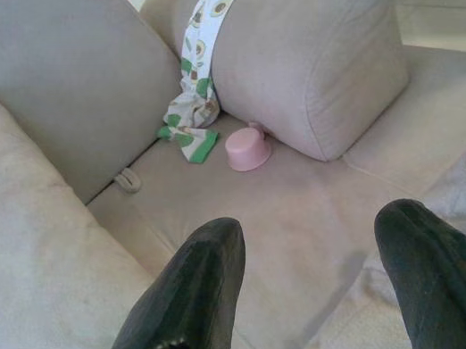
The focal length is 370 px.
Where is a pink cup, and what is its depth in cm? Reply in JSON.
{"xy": [248, 149], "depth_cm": 60.3}
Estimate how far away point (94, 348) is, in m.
0.438
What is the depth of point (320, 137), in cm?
52.2
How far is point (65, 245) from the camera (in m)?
0.485
